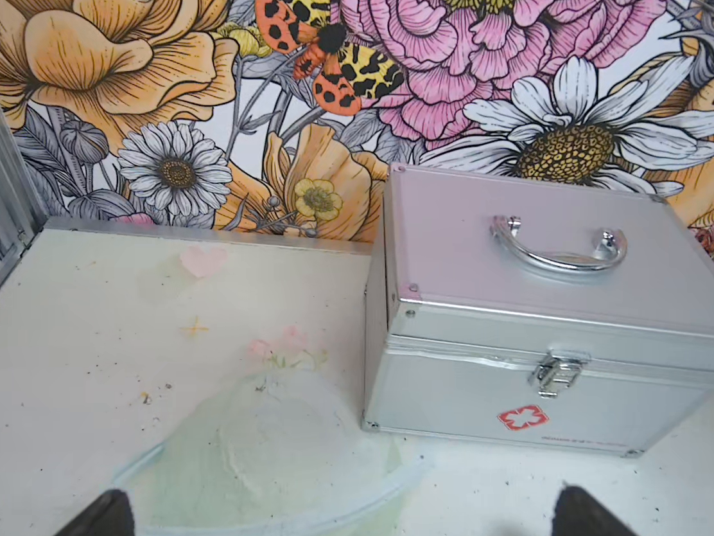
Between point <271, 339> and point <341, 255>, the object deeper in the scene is point <341, 255>.
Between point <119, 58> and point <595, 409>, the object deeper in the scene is point <119, 58>.
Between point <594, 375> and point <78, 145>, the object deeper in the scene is point <78, 145>.
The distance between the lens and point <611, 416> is 34.9 centimetres.
